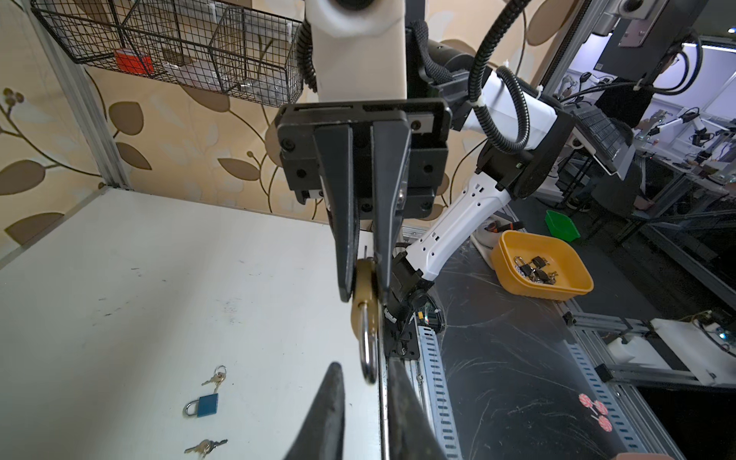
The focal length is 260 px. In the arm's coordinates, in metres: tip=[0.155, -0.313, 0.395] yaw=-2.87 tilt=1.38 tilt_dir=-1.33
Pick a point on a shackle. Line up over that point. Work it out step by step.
Shackle: at (368, 355)
Spot straight below the gripper: (365, 378)
Gap right in the image ≈ 0.000 m
Gap up in the image ≈ 0.003 m
Image right, in the arm's axes = (cos(yaw), sin(yaw)) = (cos(-2.87), sin(-2.87)) = (-0.963, -0.268)
Image up, in the arm's axes = (-sin(yaw), cos(yaw)) = (0.268, -0.963)
Move = gap right × image right + gap up × image up = 0.000 × (-0.963, -0.268) + 0.003 × (0.268, -0.963) = (0.001, -0.003) m
Target = tip + move = (0.155, -0.313) + (0.001, -0.003) = (0.156, -0.316) m
Length of the move = √(0.001² + (-0.003)²) = 0.003 m
Lined up before moving (within 0.02 m)? 0.003 < 0.02, so yes
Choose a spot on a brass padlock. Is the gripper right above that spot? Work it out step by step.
Brass padlock: at (364, 314)
Spot straight below the gripper: (365, 378)
Gap right in the image ≈ -0.003 m
Gap up in the image ≈ 0.016 m
Image right, in the arm's axes = (cos(yaw), sin(yaw)) = (cos(-2.87), sin(-2.87)) = (-0.963, -0.268)
Image up, in the arm's axes = (-sin(yaw), cos(yaw)) = (0.268, -0.963)
Move = gap right × image right + gap up × image up = -0.003 × (-0.963, -0.268) + 0.016 × (0.268, -0.963) = (0.007, -0.015) m
Target = tip + move = (0.155, -0.313) + (0.007, -0.015) = (0.162, -0.328) m
Length of the move = √(0.007² + (-0.015)²) = 0.017 m
Lined up (within 0.02 m)? 0.017 < 0.02, so yes
